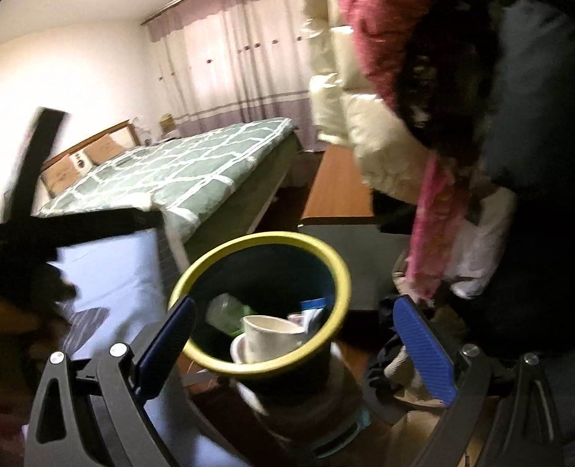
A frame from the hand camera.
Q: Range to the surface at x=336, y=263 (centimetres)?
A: Around 32.1 centimetres
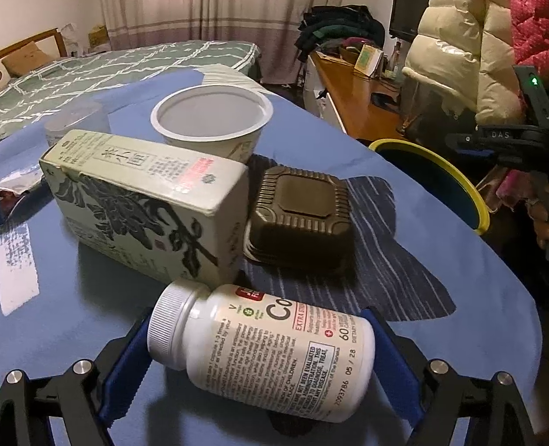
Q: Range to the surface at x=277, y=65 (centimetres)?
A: Around 259.8 centimetres
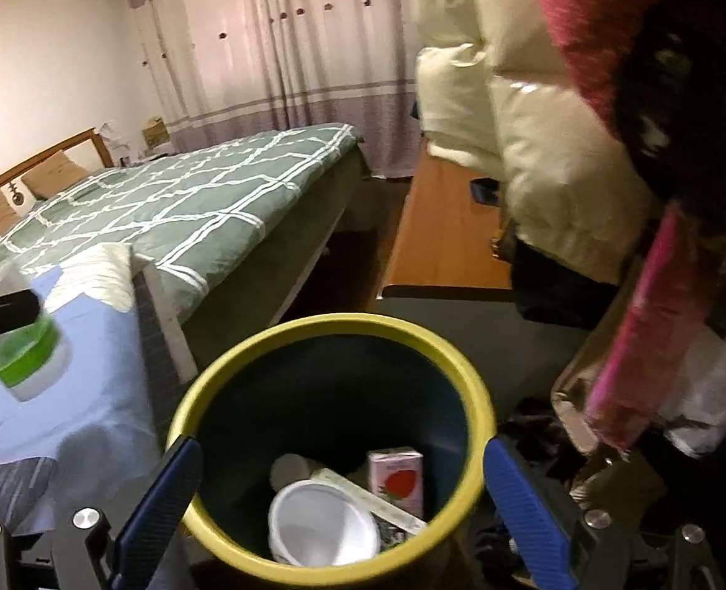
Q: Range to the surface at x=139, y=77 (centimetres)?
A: Around 273.9 centimetres
